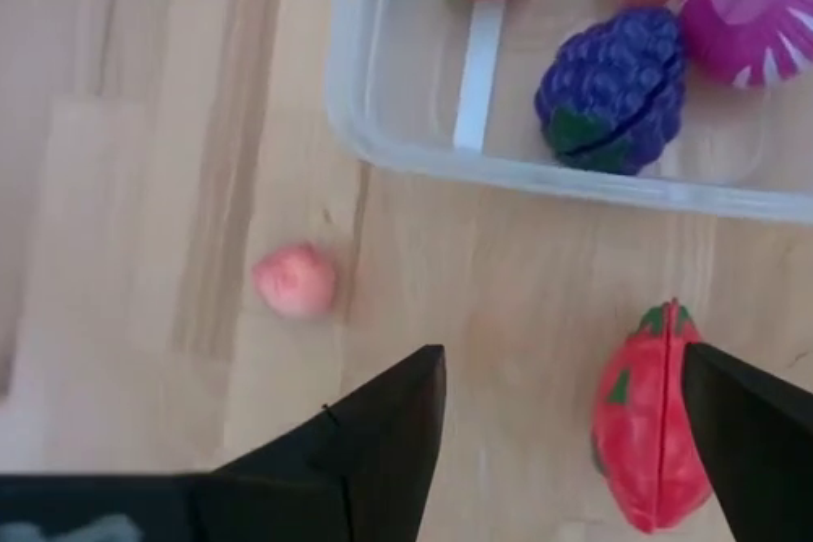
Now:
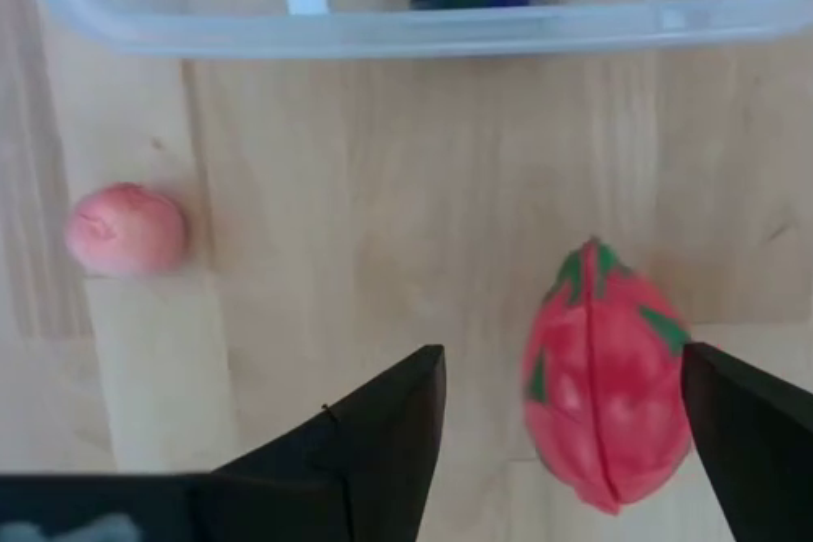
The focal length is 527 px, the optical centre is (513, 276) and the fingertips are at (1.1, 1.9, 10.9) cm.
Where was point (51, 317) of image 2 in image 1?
[203, 339]
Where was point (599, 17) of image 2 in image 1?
[683, 191]
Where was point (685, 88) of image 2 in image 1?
[737, 247]
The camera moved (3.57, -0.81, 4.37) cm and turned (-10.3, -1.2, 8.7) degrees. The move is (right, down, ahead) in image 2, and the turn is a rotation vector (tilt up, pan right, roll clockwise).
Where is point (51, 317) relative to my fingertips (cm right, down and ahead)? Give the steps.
Match in image 1: (203, 339)
Lens distortion: small
Corrected for the turn = (203, 339) rotated by (10.3, 1.2, -8.7) degrees = (227, 288)
Disparity in x = 227 - 51 = 176 px
Pixels from centre = 227 - 513 = -286 px
Depth = (focal length × move right - pixels from centre × move ahead) / disparity = (527 × 3.57 - (-286) × 4.37) / 176 = (1881.39 - (-1249.82)) / 176 = 3131.21 / 176 = 17.8 cm
Right of the camera ≈ -15.8 cm
Down from the camera ≈ 1.4 cm
From the fingertips = (right, down, depth) - fingertips = (-15.8, 1.4, 17.8) - (1.1, 1.9, 10.9) = (-16.9, -0.5, 6.9) cm
If I closed now, would that point be between the fingertips? no
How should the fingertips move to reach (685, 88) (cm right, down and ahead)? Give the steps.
Match in image 1: (737, 247)
Lens distortion: small
Corrected for the turn = (737, 247) rotated by (10.3, 1.2, -8.7) degrees = (743, 113)
Disparity in x = 743 - 685 = 58 px
Pixels from centre = 743 - 513 = 230 px
Depth = (focal length × move right - pixels from centre × move ahead) / disparity = (527 × 3.57 - 230 × 4.37) / 58 = (1881.39 - 1005.1) / 58 = 876.29 / 58 = 15.1 cm
Right of the camera = (x - centre x) × depth / focal length = (685 - 513) × 15.1 / 527 = 4.9 cm
Down from the camera = (y - centre y) × depth / focal length = (88 - 276) × 15.1 / 527 = -5.4 cm
From the fingertips = (right, down, depth) - fingertips = (4.9, -5.4, 15.1) - (1.1, 1.9, 10.9) = (3.8, -7.3, 4.2) cm
If I closed now, would that point be between the fingertips? no
